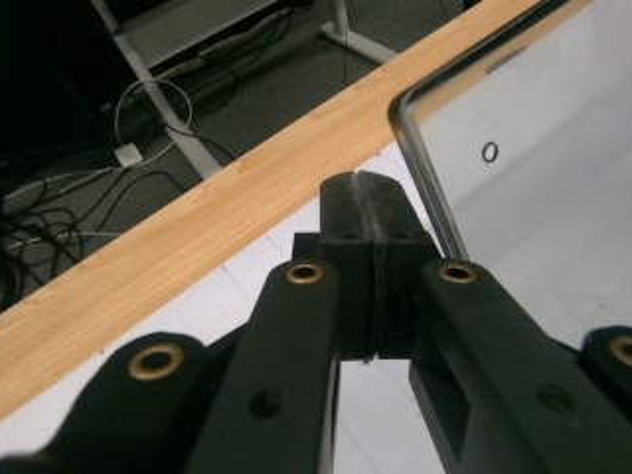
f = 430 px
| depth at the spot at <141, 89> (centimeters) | 142 |
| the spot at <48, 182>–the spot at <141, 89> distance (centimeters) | 51 |
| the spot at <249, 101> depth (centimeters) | 157 |
